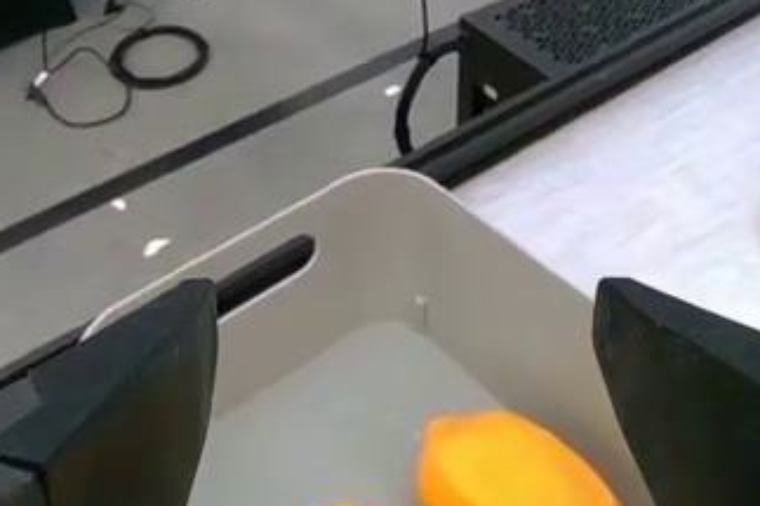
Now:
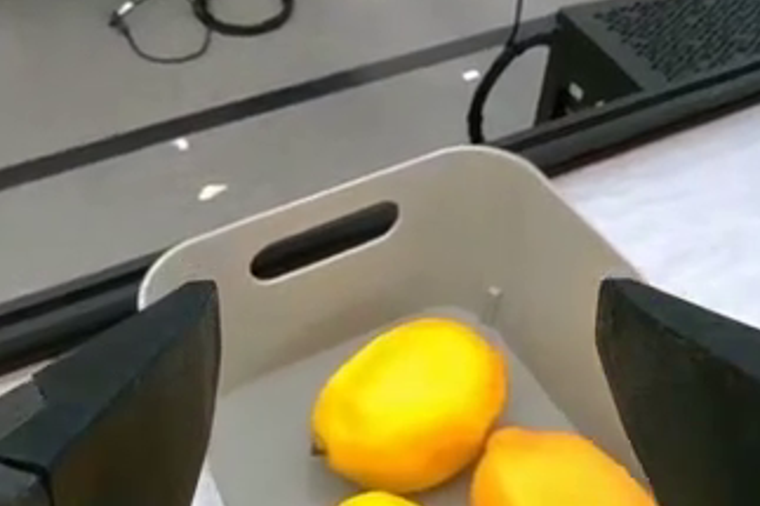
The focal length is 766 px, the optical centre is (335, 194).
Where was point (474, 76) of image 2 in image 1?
[395, 90]
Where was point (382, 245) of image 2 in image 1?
[306, 276]
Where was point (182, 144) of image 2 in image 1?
[119, 205]
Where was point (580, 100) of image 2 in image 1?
[495, 97]
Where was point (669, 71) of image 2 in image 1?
[571, 59]
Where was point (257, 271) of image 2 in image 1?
hidden
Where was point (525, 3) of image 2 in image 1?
[430, 14]
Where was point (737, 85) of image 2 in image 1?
[619, 68]
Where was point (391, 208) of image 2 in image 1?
[308, 240]
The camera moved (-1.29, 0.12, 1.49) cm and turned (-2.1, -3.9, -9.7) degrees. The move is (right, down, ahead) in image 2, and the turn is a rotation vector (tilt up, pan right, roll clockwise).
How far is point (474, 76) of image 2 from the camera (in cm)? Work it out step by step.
Same point in image 1: (395, 90)
Lens distortion: small
Without the rotation = (395, 90) rotated by (2.1, 3.9, 9.7) degrees = (467, 77)
Disparity in x = 467 - 474 = -7 px, too small to triangulate
Depth by eye: about 190.4 cm
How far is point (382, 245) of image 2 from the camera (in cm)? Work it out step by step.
Same point in image 1: (306, 276)
Lens distortion: small
Without the rotation = (306, 276) rotated by (2.1, 3.9, 9.7) degrees = (347, 246)
Disparity in x = 347 - 382 = -35 px
Pixels from centre = 347 - 335 = 12 px
Depth = (focal length * move right - pixels from centre * move ahead) / disparity = (766 * (-1.29) - 12 * 1.49) / (-35) = (-988.14 - 17.88) / (-35) = -1006.02 / (-35) = 28.7 cm
